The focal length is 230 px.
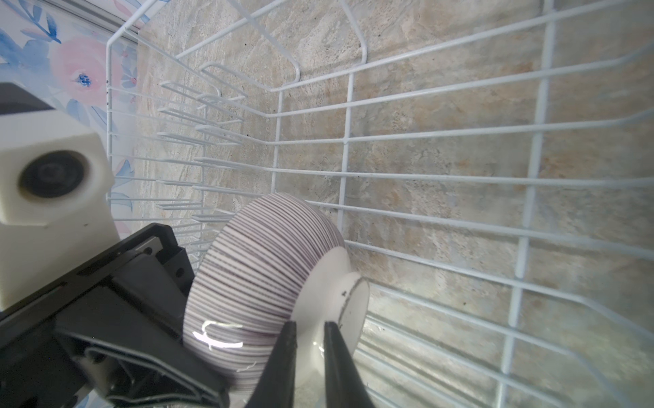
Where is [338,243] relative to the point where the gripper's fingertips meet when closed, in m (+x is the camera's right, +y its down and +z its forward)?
(0.016, -0.030, 0.028)

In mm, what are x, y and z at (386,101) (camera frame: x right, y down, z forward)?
(63, -78, 187)

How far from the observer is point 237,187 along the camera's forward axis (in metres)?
0.31

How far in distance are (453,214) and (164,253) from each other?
0.20m

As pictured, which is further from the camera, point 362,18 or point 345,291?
point 362,18

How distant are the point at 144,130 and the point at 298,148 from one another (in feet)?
1.54

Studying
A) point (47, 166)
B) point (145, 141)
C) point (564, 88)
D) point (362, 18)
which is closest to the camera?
point (47, 166)

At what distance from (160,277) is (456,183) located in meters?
0.19

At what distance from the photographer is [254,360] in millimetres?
95

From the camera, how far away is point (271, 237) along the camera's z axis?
0.344ft

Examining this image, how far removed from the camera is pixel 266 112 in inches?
10.85

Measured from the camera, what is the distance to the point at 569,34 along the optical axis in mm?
125

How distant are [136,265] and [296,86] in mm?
208

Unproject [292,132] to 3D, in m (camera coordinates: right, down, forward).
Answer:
(-0.019, -0.073, 0.249)

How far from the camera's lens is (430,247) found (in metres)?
0.17

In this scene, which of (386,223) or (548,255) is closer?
(548,255)

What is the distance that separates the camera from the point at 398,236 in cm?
18.1

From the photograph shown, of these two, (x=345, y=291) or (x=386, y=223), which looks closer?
(x=345, y=291)

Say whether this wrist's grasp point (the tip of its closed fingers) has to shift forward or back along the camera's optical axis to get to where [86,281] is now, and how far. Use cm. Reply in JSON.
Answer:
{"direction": "forward", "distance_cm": 2.1}

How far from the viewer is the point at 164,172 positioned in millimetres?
456

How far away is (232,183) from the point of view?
31.7 cm

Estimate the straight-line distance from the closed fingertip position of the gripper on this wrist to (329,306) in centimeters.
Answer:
1.5

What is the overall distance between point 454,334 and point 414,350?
3.3cm

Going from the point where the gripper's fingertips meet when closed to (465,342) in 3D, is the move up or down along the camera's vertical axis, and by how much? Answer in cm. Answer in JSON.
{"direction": "down", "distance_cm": 3.8}

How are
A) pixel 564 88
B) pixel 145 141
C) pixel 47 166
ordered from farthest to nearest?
1. pixel 145 141
2. pixel 564 88
3. pixel 47 166

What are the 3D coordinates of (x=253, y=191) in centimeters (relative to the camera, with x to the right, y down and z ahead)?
(-7.0, -1.5, 28.9)

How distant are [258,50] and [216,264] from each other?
27.2 centimetres
